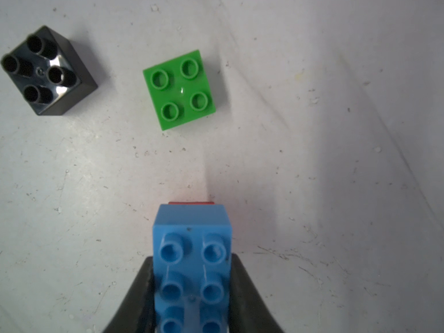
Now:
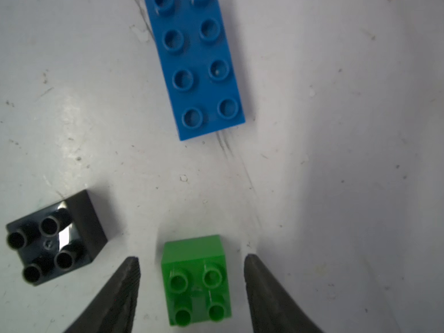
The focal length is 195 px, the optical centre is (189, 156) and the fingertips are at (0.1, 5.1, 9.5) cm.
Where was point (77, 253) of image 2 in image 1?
[68, 74]
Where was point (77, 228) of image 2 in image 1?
[65, 59]
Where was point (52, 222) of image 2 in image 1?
[37, 40]
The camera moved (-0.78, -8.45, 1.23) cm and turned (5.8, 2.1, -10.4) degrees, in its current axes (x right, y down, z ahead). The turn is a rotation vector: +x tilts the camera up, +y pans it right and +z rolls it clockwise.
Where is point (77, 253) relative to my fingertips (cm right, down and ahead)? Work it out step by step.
In image 1: (68, 74)
Lens distortion: small
With the camera's turn undone = (68, 74) rotated by (-5.8, -2.1, 10.4) degrees = (78, 74)
Parallax in y = 74 - 253 = -179 px
Pixels from centre = 74 - 156 = -82 px
Depth = (focal length * move down - pixels from centre * move ahead) / parallax = (195 * (-8.45) - (-82) * 1.23) / (-179) = (-1647.75 - (-100.86)) / (-179) = -1546.89 / (-179) = 8.6 cm
Right of the camera ~ -5.0 cm
Down from the camera ~ 4.0 cm
From the fingertips = (right, down, depth) - fingertips = (-5.0, 4.0, 8.6) - (0.1, 5.1, 9.5) = (-5.1, -1.1, -0.9) cm
Between the fingers? no
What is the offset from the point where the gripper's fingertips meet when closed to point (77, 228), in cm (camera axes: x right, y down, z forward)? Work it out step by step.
In image 1: (65, 59)
Lens distortion: small
With the camera's turn undone = (65, 59) rotated by (-5.8, -2.1, 10.4) degrees = (79, 60)
Parallax in y = 60 - 228 = -168 px
Pixels from centre = 60 - 156 = -96 px
Depth = (focal length * move down - pixels from centre * move ahead) / parallax = (195 * (-8.45) - (-96) * 1.23) / (-168) = (-1647.75 - (-118.08)) / (-168) = -1529.67 / (-168) = 9.1 cm
Right of the camera ~ -5.3 cm
Down from the camera ~ 3.2 cm
From the fingertips = (right, down, depth) - fingertips = (-5.3, 3.2, 9.1) - (0.1, 5.1, 9.5) = (-5.4, -1.9, -0.4) cm
Between the fingers? no
